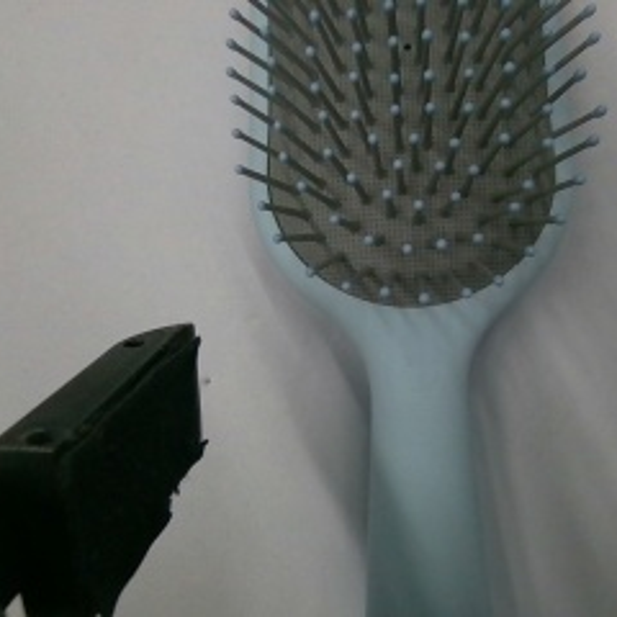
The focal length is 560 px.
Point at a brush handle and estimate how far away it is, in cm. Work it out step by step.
Position in the image: (428, 569)
Opposite edges: (371, 473), (474, 471)
Span in the image = √((474 - 371)² + (473 - 471)²) = 103 px
Real span ≈ 1.7 cm
Depth = focal length · real span / span in the image = 560 · 1.7 / 103 = 9.2 cm
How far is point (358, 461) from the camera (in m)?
0.133
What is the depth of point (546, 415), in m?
0.132
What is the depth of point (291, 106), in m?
0.097
